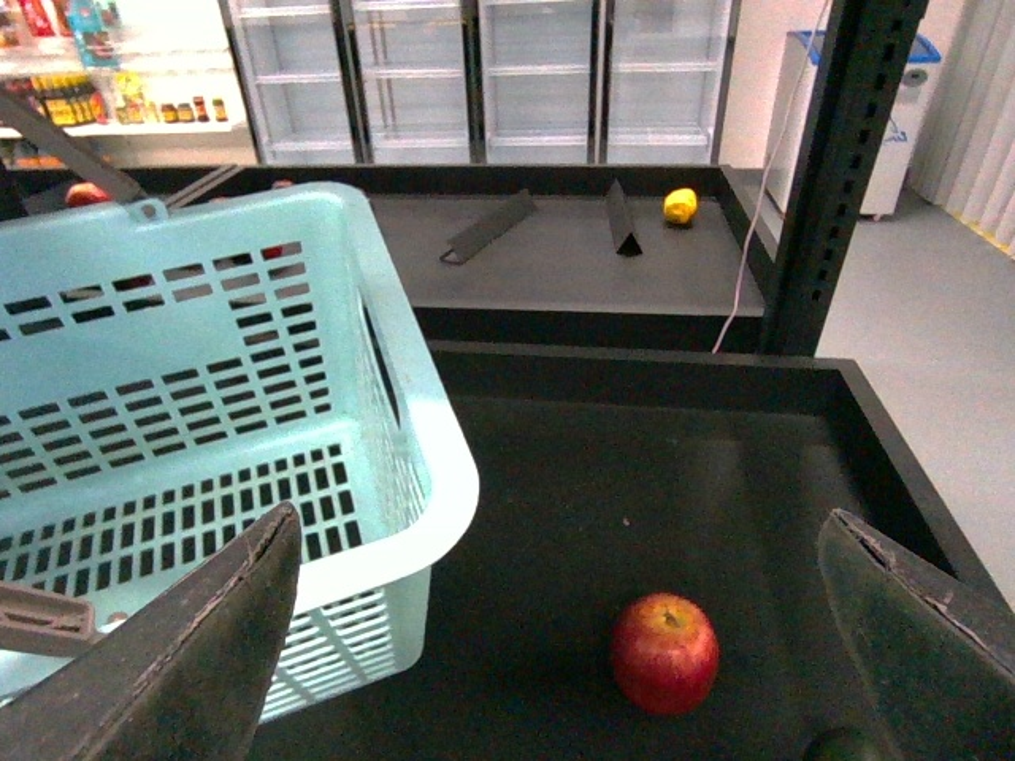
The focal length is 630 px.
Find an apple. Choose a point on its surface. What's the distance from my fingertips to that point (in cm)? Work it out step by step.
Where the fingertips would meet: pixel (557, 529), depth ≈ 10.0 cm
Apple: pixel (666, 650), depth ≈ 45.3 cm
Ahead = object depth − fingertip depth = 45.3 − 10.0 = 35.3 cm
Right of the fingertips ≈ 10.7 cm
Down from the fingertips ≈ 16.7 cm
Straight-line distance = √(ahead² + right² + down²) = √(35.3² + 10.7² + 16.7²) = 40.5 cm
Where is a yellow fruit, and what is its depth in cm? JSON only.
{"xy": [679, 205], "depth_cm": 128.1}
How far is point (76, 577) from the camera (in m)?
0.43
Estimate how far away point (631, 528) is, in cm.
63.5
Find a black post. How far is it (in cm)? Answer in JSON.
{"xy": [823, 175], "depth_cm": 66.6}
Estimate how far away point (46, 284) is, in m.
0.37
